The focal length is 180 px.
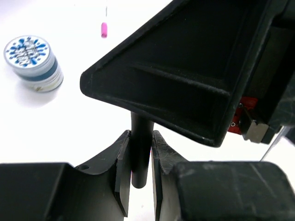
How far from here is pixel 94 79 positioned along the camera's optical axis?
0.096 m

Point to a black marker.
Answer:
(139, 172)

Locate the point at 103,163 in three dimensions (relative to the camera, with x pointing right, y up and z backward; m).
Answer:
(-0.020, -0.022, -0.079)

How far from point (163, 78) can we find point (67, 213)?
6.6 cm

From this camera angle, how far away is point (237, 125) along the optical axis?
8.5 cm

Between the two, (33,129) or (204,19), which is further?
(33,129)

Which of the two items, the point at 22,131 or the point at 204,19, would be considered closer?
the point at 204,19

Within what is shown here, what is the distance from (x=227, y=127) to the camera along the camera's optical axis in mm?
72

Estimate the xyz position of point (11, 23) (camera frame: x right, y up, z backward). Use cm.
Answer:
(-27.6, 17.9, -36.0)

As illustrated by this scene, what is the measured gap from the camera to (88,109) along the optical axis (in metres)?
0.317

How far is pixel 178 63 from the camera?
0.081m

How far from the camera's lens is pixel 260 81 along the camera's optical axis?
0.243 ft

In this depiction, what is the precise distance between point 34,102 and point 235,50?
1.084 feet

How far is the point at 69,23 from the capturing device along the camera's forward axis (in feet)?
1.253

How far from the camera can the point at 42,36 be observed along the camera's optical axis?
36.0 cm

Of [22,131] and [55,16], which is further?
[55,16]

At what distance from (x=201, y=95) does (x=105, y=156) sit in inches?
2.14
